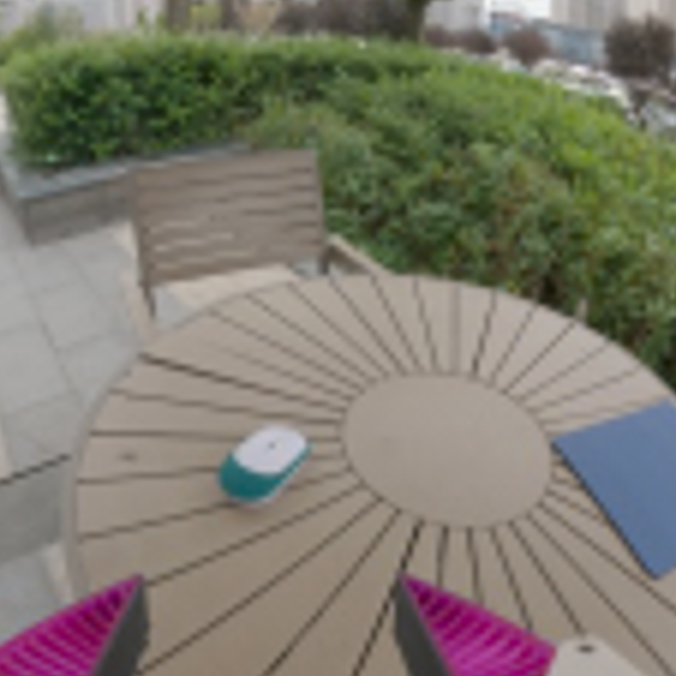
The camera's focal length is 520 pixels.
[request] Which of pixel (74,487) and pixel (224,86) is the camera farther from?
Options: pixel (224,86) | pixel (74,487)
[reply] pixel (224,86)
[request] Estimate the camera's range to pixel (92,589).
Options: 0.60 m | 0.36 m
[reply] 0.36 m
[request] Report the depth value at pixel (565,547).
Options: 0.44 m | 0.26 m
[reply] 0.44 m
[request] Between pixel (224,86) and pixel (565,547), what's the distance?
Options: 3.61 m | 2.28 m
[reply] 3.61 m
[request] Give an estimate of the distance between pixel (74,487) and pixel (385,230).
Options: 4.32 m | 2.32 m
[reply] 2.32 m
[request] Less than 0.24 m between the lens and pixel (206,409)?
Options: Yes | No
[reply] No
